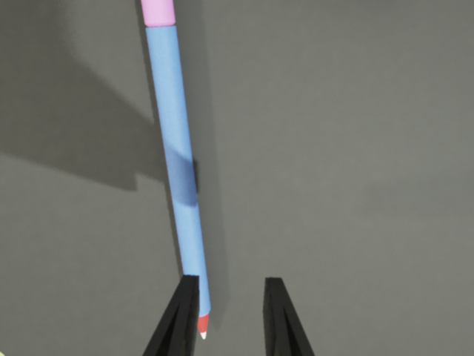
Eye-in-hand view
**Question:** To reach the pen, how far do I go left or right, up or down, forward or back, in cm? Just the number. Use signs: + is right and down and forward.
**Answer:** [-1.7, -3.0, +3.2]

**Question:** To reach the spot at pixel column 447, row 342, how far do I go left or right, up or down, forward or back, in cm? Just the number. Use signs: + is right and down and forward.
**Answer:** [+9.0, +6.1, +4.0]

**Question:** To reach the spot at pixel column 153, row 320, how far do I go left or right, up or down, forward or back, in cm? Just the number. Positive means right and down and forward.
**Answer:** [-3.4, +5.0, +4.0]

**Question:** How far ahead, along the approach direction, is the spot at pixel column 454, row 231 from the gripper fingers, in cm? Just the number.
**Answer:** 4.0

